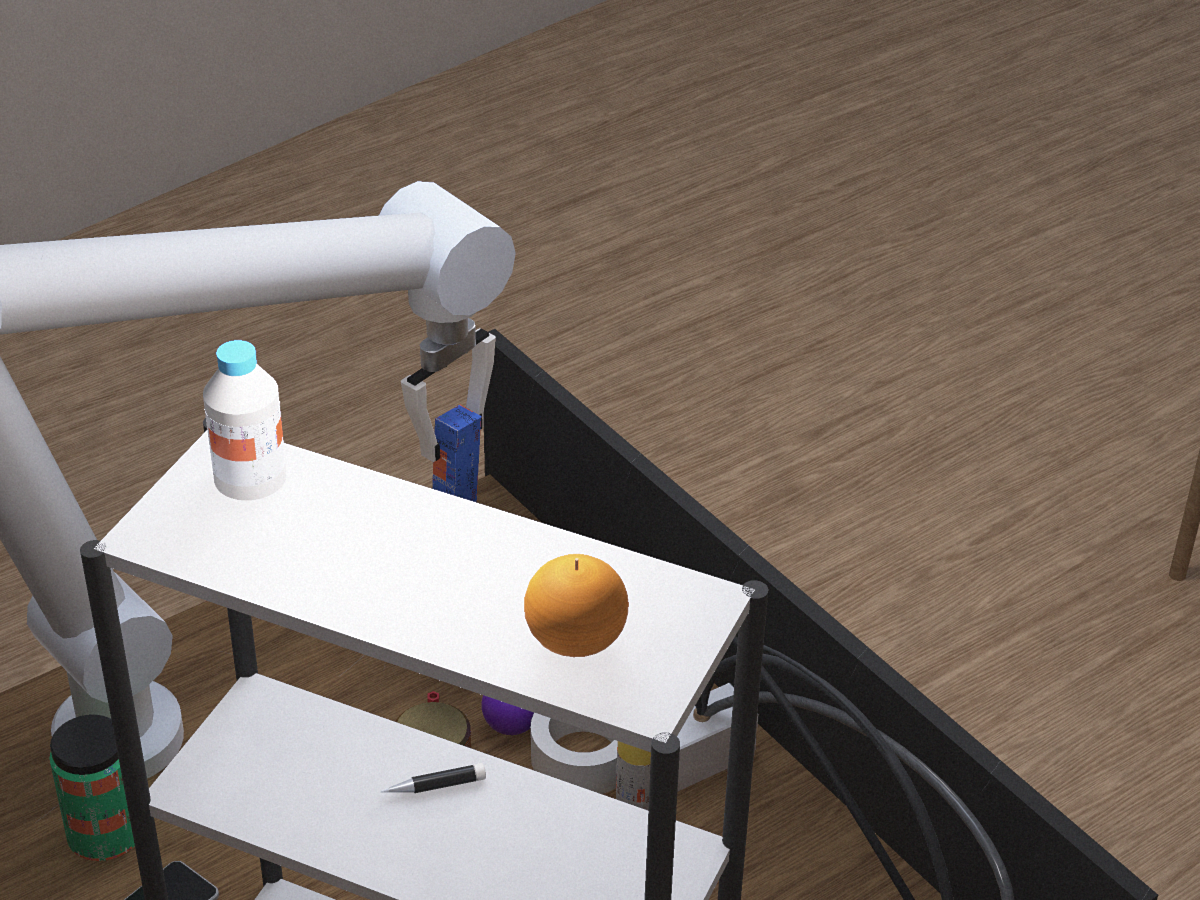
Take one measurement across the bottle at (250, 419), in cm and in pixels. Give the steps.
Actual size ≈ 5.8 cm
Endpoints: (207, 424), (280, 416)
Size in pixels = √((280 − 207)² + (424 − 416)²) = 73 px
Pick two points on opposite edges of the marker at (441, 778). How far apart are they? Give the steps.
Actual size ≈ 9.4 cm
Endpoints: (380, 791), (485, 770)
Size in pixels = √((485 − 380)² + (791 − 770)²) = 107 px
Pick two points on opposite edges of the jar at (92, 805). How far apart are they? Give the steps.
Actual size ≈ 15.7 cm
Endpoints: (76, 717), (102, 860)
Size in pixels = √((102 − 76)² + (860 − 717)²) = 145 px
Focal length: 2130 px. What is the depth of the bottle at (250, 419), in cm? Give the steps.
Depth = focal length × actual size / size in pixels = 2130 × 5.8 / 73 = 169.2 cm
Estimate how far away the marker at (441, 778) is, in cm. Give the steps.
Depth = focal length × actual size / size in pixels = 2130 × 9.4 / 107 = 187.1 cm
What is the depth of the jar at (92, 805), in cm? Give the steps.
Depth = focal length × actual size / size in pixels = 2130 × 15.7 / 145 = 230.6 cm
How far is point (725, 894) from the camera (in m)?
1.875
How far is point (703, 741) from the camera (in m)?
2.269
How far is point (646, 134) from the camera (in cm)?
464.7
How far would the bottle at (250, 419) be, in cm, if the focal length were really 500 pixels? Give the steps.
Depth = focal length × actual size / size in pixels = 500 × 5.8 / 73 = 39.7 cm
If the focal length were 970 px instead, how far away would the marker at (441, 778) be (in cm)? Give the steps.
Depth = focal length × actual size / size in pixels = 970 × 9.4 / 107 = 85.2 cm
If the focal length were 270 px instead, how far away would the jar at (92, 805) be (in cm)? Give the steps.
Depth = focal length × actual size / size in pixels = 270 × 15.7 / 145 = 29.2 cm
